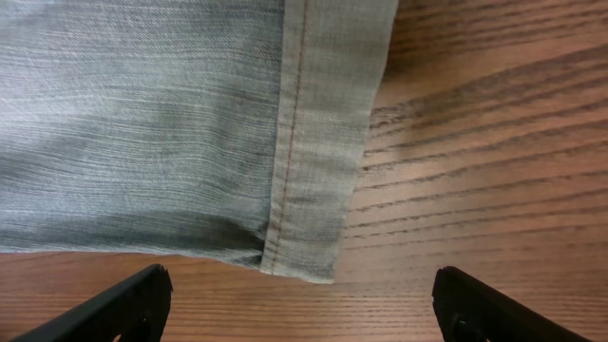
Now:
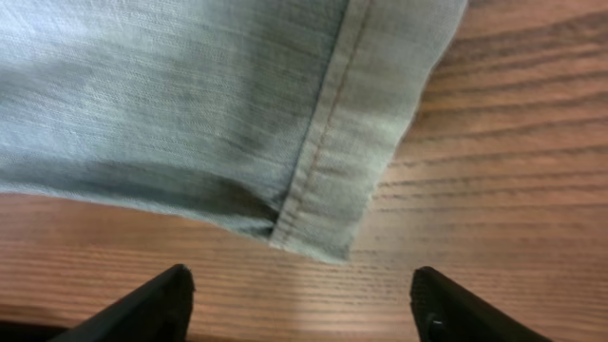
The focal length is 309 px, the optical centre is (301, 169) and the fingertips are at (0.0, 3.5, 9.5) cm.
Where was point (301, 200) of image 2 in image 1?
[280, 229]
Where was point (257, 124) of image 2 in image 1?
[230, 167]
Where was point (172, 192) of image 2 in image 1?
[170, 234]
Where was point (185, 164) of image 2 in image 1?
[178, 208]
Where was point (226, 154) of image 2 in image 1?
[210, 195]
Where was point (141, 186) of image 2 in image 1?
[143, 233]
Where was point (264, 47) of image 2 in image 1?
[222, 100]
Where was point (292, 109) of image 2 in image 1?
[255, 150]
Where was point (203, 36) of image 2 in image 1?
[169, 98]
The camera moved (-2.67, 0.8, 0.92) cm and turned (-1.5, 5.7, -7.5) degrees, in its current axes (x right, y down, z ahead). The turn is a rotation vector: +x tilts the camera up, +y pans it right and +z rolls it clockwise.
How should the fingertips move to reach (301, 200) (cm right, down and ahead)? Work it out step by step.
Match in image 1: (280, 229)
Lens distortion: small
Corrected for the turn = (280, 229) rotated by (1.5, -5.7, 7.5) degrees = (242, 216)
Shift in x = 242 - 301 = -59 px
Pixels from centre = 242 - 301 = -59 px
Depth = (focal length * move right - pixels from centre * move ahead) / shift = (309 * (-2.67) - (-59) * 0.92) / (-59) = (-825.03 - (-54.28)) / (-59) = -770.75 / (-59) = 13.1 cm
Right of the camera = (x - centre x) * depth / focal length = (301 - 301) * 13.1 / 309 = 0.0 cm
Down from the camera = (y - centre y) * depth / focal length = (200 - 169) * 13.1 / 309 = 1.3 cm
From the fingertips = (right, down, depth) - fingertips = (0.0, 1.3, 13.1) - (0.0, 3.5, 9.5) = (0.0, -2.2, 3.6) cm
Between the fingers? no
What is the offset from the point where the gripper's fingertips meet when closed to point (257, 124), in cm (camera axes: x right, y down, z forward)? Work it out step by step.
Match in image 1: (230, 167)
Lens distortion: small
Corrected for the turn = (230, 167) rotated by (1.5, -5.7, 7.5) degrees = (198, 147)
Shift in x = 198 - 257 = -59 px
Pixels from centre = 198 - 301 = -103 px
Depth = (focal length * move right - pixels from centre * move ahead) / shift = (309 * (-2.67) - (-103) * 0.92) / (-59) = (-825.03 - (-94.76)) / (-59) = -730.27 / (-59) = 12.4 cm
Right of the camera = (x - centre x) * depth / focal length = (257 - 301) * 12.4 / 309 = -1.8 cm
Down from the camera = (y - centre y) * depth / focal length = (124 - 169) * 12.4 / 309 = -1.8 cm
From the fingertips = (right, down, depth) - fingertips = (-1.8, -1.8, 12.4) - (0.0, 3.5, 9.5) = (-1.8, -5.3, 2.9) cm
Between the fingers? no
